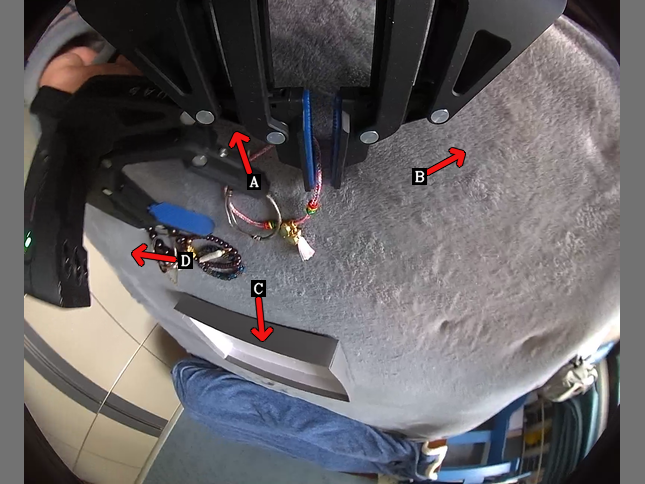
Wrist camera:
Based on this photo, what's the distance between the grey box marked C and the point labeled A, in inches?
~8.9 in
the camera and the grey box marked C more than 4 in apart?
yep
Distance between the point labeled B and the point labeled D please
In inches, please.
~21.2 in
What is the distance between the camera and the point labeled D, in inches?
~14.3 in
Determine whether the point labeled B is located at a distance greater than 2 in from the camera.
yep
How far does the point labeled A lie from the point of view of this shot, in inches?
~4.8 in
